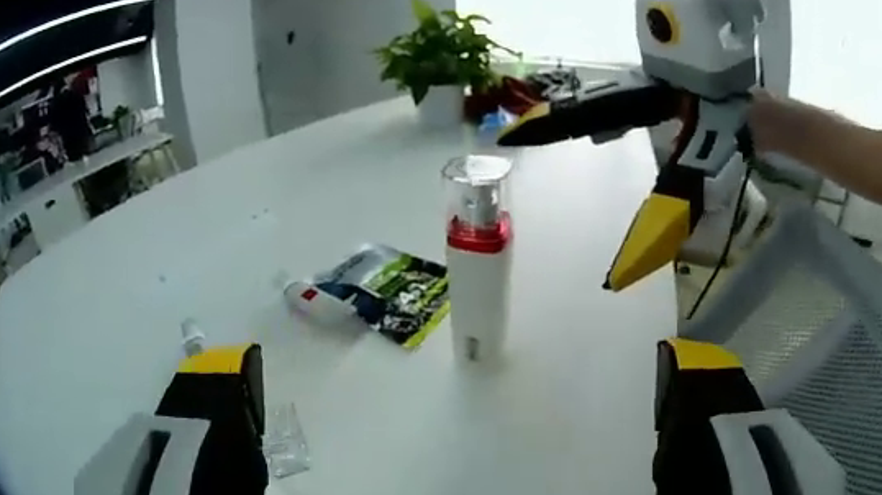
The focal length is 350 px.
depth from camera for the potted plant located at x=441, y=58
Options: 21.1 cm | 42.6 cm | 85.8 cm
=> 85.8 cm
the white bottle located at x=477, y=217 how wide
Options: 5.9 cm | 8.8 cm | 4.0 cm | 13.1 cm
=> 4.0 cm
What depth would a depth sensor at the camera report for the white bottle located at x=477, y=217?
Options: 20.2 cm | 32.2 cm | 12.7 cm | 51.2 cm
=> 20.2 cm
